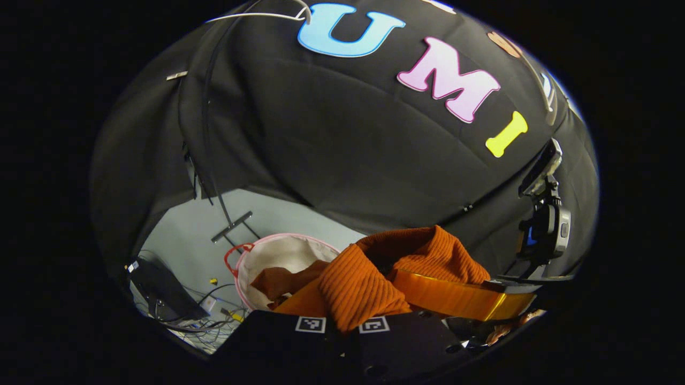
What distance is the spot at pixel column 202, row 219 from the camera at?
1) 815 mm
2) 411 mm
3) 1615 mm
1)
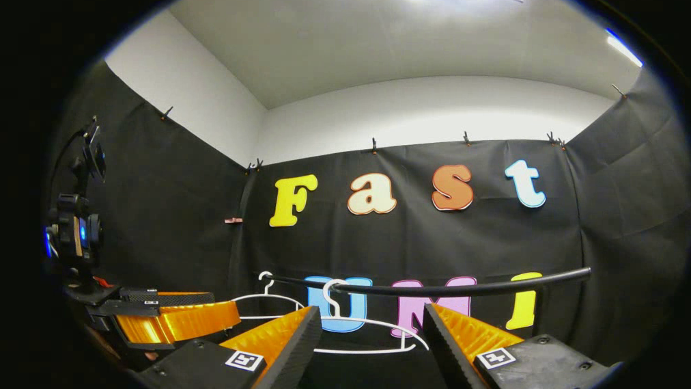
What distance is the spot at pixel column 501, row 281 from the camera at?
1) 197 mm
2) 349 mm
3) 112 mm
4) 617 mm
4)
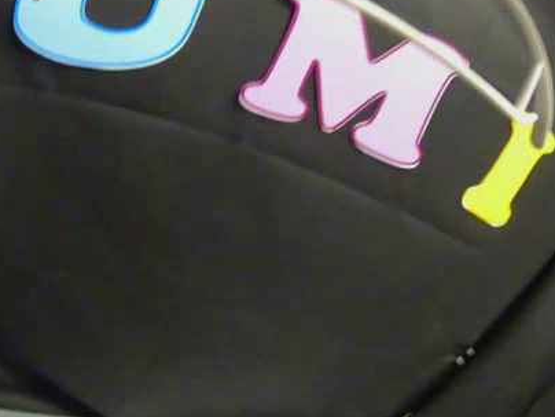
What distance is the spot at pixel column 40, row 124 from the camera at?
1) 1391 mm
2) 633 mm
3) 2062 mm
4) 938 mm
2)
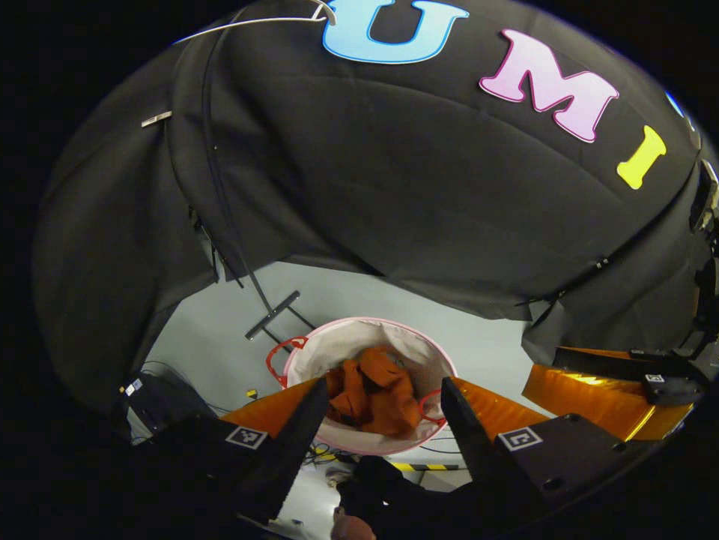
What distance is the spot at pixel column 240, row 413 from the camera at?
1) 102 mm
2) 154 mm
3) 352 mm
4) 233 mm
1)
